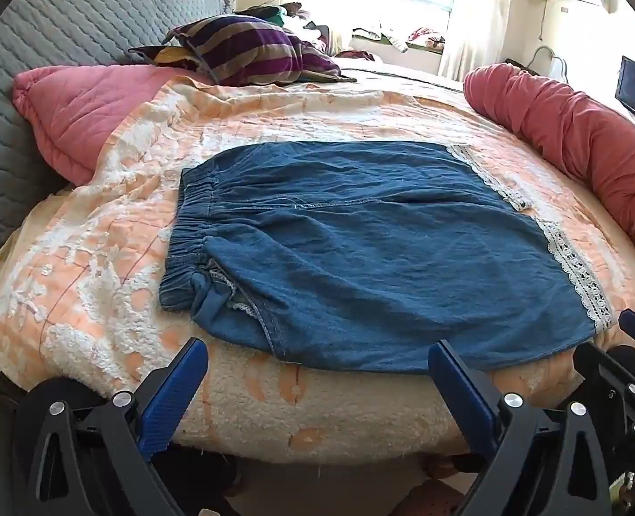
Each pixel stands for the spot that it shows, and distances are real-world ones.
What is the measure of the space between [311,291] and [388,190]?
0.552 feet

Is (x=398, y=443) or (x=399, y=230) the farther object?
(x=399, y=230)

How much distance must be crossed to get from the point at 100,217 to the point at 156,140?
201 millimetres

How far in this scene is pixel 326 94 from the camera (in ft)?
1.876

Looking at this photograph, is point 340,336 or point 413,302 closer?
point 340,336

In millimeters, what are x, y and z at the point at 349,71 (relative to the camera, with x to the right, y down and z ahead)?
(146, -867, 1044)

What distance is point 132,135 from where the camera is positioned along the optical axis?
34.3 cm

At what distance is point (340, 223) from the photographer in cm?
26.6

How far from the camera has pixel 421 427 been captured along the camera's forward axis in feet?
0.534

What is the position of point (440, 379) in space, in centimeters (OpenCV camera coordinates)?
(5.0, 4.9, 9.4)

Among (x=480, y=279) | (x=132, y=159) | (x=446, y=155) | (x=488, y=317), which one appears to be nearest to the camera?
(x=488, y=317)

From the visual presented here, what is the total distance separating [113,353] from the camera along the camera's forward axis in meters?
0.155

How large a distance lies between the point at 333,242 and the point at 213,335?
130 millimetres

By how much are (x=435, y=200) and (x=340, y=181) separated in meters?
0.119

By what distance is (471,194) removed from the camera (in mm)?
319

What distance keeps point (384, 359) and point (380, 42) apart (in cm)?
305.9

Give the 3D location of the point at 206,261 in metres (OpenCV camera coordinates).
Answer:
(-0.087, 0.002, 0.200)

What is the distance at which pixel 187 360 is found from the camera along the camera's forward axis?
91 millimetres

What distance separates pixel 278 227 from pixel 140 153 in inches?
12.26

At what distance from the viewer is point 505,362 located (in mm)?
168

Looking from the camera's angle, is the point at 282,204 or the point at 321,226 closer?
the point at 321,226

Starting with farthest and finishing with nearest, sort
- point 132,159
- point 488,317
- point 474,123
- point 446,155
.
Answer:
point 474,123, point 446,155, point 132,159, point 488,317

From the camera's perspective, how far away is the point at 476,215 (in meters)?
0.287
